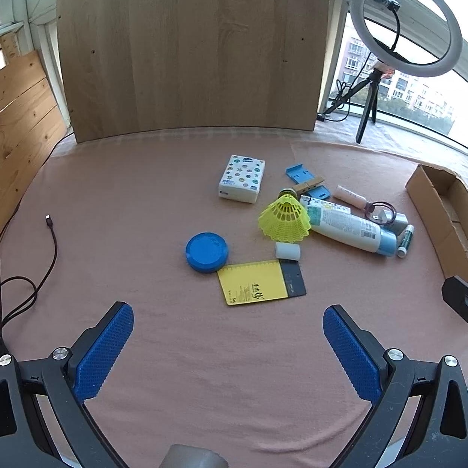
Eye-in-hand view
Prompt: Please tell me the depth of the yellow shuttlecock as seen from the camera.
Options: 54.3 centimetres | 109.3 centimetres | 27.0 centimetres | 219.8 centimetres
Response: 27.0 centimetres

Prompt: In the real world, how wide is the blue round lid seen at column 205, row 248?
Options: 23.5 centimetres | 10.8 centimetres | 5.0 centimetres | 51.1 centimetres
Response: 5.0 centimetres

